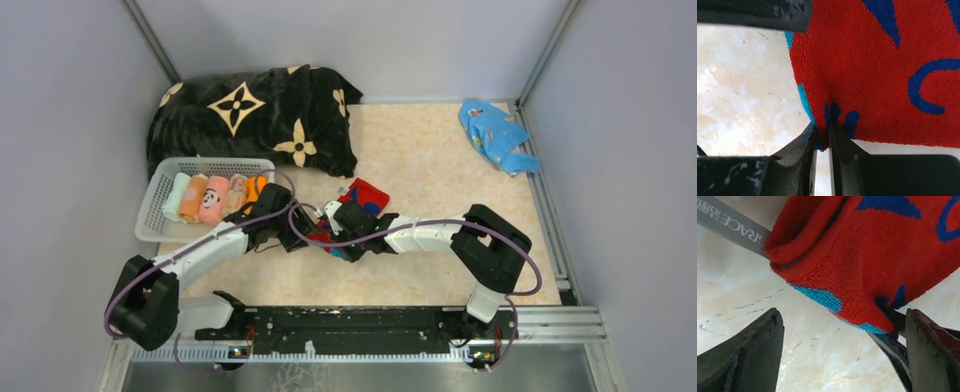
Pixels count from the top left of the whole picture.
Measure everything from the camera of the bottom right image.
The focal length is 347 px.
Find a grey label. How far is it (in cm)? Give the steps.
Position in the image: (714, 214)
Edges: (709, 228), (724, 203)
Size in pixels = √((724 − 709)² + (228 − 203)²) = 29 px
Real size ≈ 1.3 cm
Distance from the camera = focal length × real size ÷ size in pixels = 347 × 1.3 ÷ 29 = 15.6 cm
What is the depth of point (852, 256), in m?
0.18
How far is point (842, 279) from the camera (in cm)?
18.0
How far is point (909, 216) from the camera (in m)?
0.20
